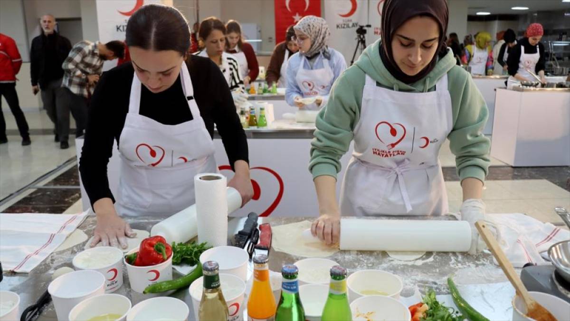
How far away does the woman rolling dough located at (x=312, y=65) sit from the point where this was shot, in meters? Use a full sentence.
From the viewpoint of this photo, the woman rolling dough located at (x=312, y=65) is 3.897 meters away.
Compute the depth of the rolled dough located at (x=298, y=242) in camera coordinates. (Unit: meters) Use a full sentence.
The rolled dough located at (x=298, y=242) is at a depth of 1.689 meters.
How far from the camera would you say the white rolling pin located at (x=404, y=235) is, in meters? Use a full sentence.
The estimated depth of the white rolling pin located at (x=404, y=235) from the camera is 1.625 meters.
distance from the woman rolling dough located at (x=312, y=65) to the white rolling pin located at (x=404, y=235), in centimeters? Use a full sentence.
As the crow flies, the woman rolling dough located at (x=312, y=65) to the white rolling pin located at (x=404, y=235) is 240.8 centimeters.
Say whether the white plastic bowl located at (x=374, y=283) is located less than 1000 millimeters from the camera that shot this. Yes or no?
No.
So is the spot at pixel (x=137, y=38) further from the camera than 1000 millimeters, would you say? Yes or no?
Yes.
